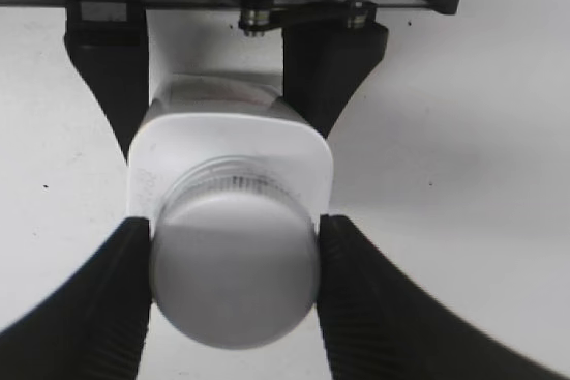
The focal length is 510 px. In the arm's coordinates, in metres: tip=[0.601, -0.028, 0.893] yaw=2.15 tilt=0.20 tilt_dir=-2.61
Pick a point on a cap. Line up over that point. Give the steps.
Cap: pixel (234, 283)
Going straight down, the gripper lands at: (236, 255)
Offset right in the picture ≈ -0.001 m
Offset up in the picture ≈ -0.003 m
Picture right, in the arm's axes = (cos(yaw), sin(yaw)) = (cos(2.15), sin(2.15)) = (-0.547, 0.837)
Picture up, in the arm's axes = (-sin(yaw), cos(yaw)) = (-0.837, -0.547)
Move = offset right × picture right + offset up × picture up = -0.001 × (-0.547, 0.837) + (-0.003) × (-0.837, -0.547) = (0.003, 0.001) m
New position = tip + move = (0.601, -0.028) + (0.003, 0.001) = (0.604, -0.027) m
Distance to move = √(0.003² + 0.001²) = 0.003 m
Lined up before moving (within 0.02 m)? 0.003 < 0.02, so yes
